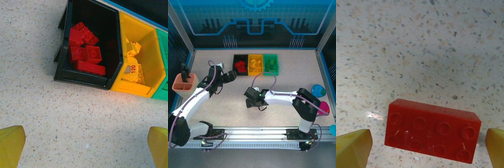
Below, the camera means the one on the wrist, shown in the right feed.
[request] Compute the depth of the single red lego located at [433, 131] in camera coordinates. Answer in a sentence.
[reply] The single red lego located at [433, 131] sits 9.1 centimetres from the camera.
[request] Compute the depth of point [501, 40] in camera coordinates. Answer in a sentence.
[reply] Point [501, 40] sits 9.7 centimetres from the camera.
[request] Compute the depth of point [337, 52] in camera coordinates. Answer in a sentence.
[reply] Point [337, 52] sits 11.9 centimetres from the camera.
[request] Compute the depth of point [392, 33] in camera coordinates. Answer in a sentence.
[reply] Point [392, 33] sits 10.9 centimetres from the camera.
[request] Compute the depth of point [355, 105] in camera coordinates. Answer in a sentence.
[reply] Point [355, 105] sits 12.1 centimetres from the camera.
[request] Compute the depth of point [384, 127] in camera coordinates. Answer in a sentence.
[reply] Point [384, 127] sits 11.9 centimetres from the camera.
